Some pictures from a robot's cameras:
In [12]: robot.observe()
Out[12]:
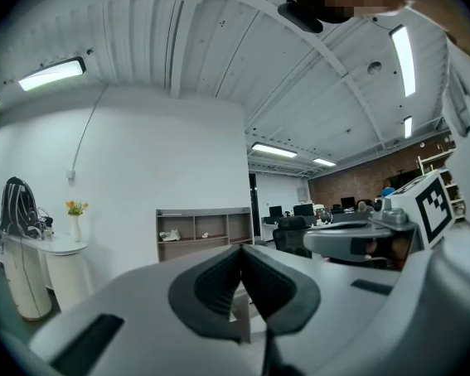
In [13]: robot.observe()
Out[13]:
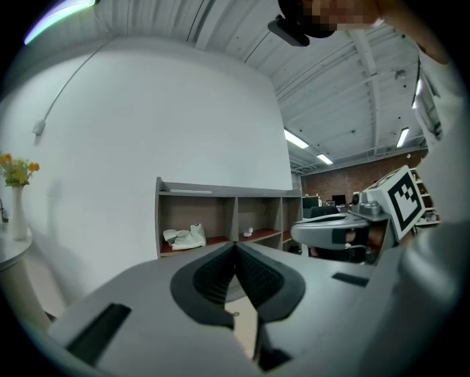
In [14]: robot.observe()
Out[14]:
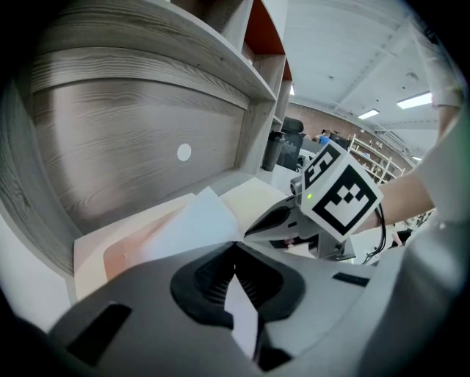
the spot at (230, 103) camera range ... 1 foot
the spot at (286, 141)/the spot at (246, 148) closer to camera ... the spot at (246, 148)
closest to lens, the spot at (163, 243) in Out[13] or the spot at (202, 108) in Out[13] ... the spot at (163, 243) in Out[13]
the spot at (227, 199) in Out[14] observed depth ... 1 foot
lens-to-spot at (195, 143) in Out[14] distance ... 1 foot
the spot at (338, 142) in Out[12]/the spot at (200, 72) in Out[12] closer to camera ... the spot at (200, 72) in Out[12]
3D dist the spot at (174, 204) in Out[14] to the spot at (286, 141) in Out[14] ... 4 feet
